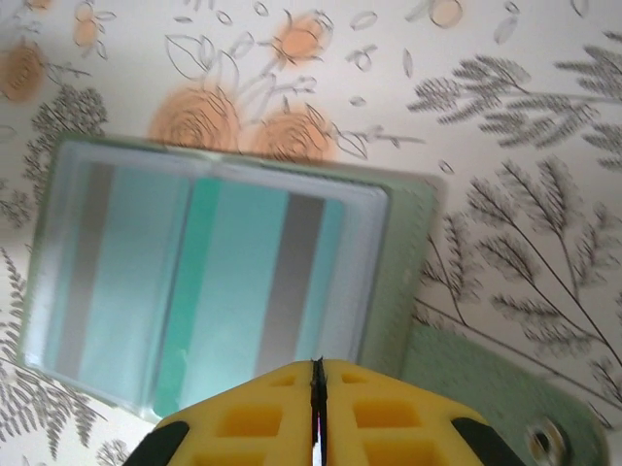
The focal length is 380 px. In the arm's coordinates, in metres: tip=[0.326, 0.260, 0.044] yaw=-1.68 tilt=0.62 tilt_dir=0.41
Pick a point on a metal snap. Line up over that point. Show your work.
Metal snap: pixel (546, 443)
Spot straight below the gripper: (344, 355)
Gap right in the picture ≈ 0.055 m
Gap up in the picture ≈ -0.022 m
Picture right, in the arm's axes = (cos(yaw), sin(yaw)) = (cos(-1.68), sin(-1.68)) = (-0.109, -0.994)
Picture up, in the arm's axes = (-sin(yaw), cos(yaw)) = (0.994, -0.109)
Move = gap right × picture right + gap up × picture up = 0.055 × (-0.109, -0.994) + (-0.022) × (0.994, -0.109) = (-0.028, -0.052) m
New position = tip + move = (0.326, 0.260) + (-0.028, -0.052) = (0.298, 0.208) m
Length of the move = √((-0.028)² + (-0.052)²) = 0.059 m
Already lined up (within 0.02 m)? 0.059 ≥ 0.02, so no
